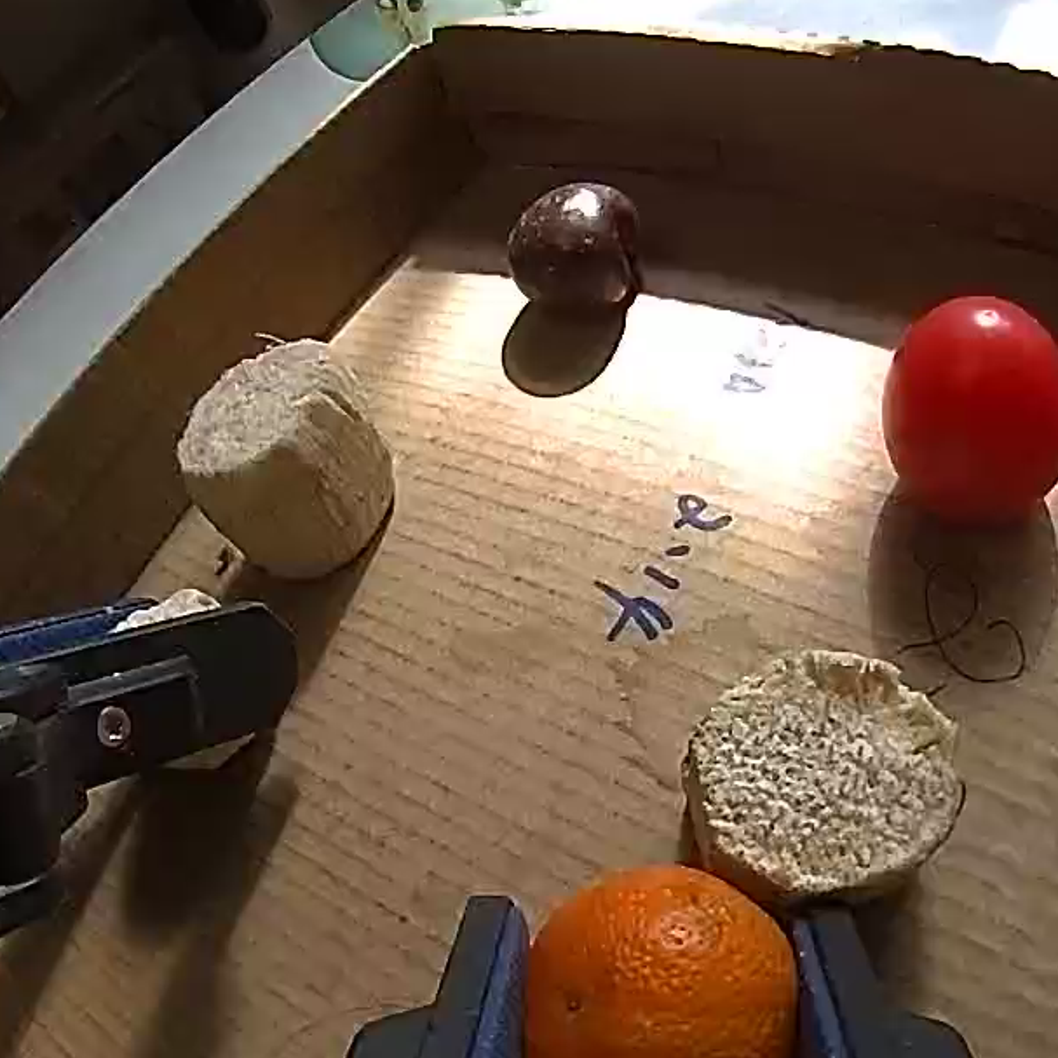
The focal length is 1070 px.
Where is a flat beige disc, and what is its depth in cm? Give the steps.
Location: (823, 776)
Edge pixels: (681, 794), (954, 760)
Size in the image = sqrt((954 - 681)^2 + (794 - 760)^2) = 275 px
Physical size ≈ 3.1 cm
Depth = focal length * physical size / size in the image = 1070 * 3.1 / 275 = 12.1 cm
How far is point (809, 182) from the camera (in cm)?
19.0
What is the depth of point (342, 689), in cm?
16.7
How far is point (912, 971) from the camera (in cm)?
12.6
